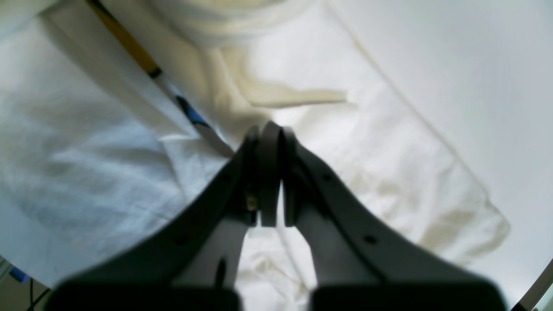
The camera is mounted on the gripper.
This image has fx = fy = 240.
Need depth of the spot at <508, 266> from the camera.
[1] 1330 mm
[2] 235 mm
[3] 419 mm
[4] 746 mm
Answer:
[2]
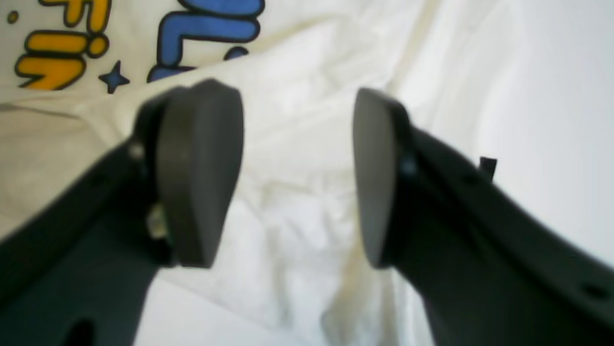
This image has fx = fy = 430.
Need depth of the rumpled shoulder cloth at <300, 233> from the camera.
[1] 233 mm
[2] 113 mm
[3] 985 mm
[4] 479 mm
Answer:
[1]
